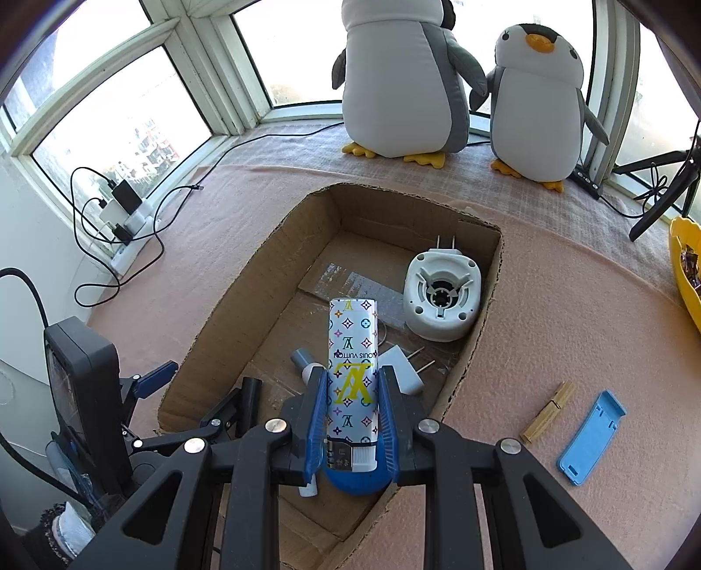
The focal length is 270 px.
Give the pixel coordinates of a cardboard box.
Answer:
(219, 325)

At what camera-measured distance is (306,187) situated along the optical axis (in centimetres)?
33.7

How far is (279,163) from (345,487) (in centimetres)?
44.4

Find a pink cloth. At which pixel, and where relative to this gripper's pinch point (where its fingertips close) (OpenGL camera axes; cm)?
(547, 307), offset (17.4, 3.5, -6.7)

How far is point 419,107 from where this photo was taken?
25.3cm

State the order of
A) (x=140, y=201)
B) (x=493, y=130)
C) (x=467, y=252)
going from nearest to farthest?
(x=467, y=252)
(x=493, y=130)
(x=140, y=201)

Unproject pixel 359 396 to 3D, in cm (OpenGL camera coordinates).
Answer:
(0.3, -3.9, -11.1)

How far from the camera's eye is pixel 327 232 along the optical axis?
26.4 cm

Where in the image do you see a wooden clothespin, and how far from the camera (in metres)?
(547, 412), 0.149 metres

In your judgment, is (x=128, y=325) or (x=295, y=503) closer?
(x=295, y=503)

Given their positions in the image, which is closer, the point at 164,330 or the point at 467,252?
the point at 467,252

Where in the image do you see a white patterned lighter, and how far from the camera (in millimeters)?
(351, 377), 114 millimeters

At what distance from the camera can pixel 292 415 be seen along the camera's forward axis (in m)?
0.087

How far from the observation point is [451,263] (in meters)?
0.168

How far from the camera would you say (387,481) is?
14.6 cm

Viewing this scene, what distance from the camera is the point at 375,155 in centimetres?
34.5

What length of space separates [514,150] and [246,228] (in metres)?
0.354

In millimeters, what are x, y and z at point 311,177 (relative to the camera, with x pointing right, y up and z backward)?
(-57, 178, -347)

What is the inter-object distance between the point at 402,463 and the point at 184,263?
0.377 metres

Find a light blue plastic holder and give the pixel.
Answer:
(592, 438)

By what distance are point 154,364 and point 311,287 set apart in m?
0.222

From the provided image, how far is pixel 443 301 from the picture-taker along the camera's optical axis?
175 millimetres
